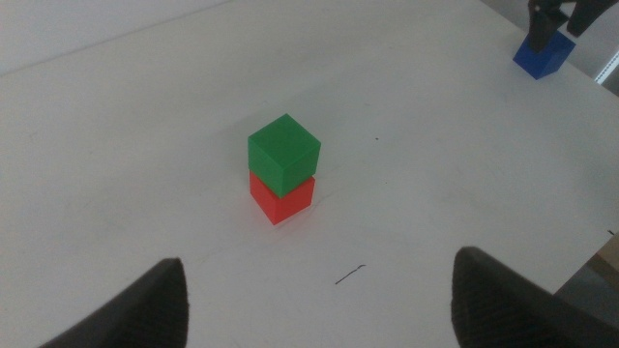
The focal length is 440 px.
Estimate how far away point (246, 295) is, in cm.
43.9
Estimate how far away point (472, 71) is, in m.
0.659
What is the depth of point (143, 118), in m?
0.569
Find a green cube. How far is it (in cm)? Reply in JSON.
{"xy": [284, 148], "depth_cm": 41.2}
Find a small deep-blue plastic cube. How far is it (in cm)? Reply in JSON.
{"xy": [540, 63], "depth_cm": 64.2}
